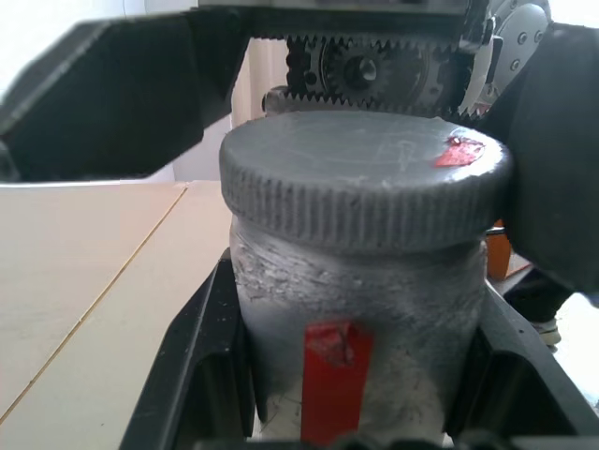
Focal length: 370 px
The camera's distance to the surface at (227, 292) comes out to 2.7in.
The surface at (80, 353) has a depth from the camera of 11.7in.
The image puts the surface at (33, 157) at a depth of 2.4in.
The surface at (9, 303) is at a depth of 14.4in.
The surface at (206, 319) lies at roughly 2.5in from the camera.
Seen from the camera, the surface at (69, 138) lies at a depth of 2.6in.
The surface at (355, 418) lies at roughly 2.4in from the camera.
